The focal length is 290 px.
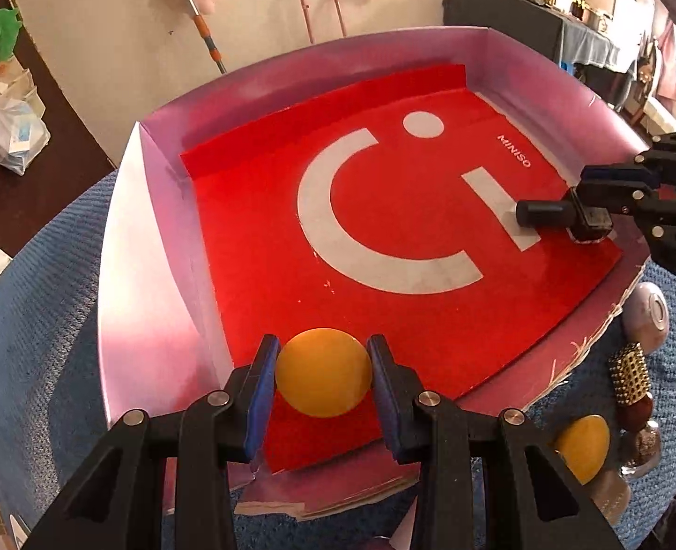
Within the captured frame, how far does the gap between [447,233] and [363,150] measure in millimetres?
85

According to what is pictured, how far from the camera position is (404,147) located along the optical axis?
188mm

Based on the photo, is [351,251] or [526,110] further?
[526,110]

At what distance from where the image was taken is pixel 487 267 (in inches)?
5.65

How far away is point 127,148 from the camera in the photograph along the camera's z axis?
0.122 meters

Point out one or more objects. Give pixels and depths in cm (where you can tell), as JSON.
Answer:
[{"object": "gold-studded bottle", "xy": [631, 374]}, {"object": "black-capped bottle", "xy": [542, 213], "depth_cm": 13.8}, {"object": "orange ball", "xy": [323, 377], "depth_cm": 10.7}, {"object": "red-lined box", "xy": [146, 233], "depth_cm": 12.4}]

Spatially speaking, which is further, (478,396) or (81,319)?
(81,319)

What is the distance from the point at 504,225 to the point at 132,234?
20.4cm

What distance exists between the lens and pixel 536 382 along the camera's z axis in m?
0.113

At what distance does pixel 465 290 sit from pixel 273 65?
7.32 inches

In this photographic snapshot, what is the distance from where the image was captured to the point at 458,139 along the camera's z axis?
0.614ft

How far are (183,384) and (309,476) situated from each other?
69 mm

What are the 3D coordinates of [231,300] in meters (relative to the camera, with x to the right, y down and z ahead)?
(-0.057, 0.014, 0.148)

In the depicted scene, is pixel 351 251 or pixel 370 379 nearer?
pixel 370 379

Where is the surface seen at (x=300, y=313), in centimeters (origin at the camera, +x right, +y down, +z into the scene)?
(-1.9, 1.9, 14.2)

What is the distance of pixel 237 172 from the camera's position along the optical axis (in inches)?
7.48

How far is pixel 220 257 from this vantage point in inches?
6.36

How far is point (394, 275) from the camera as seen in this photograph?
5.78 inches
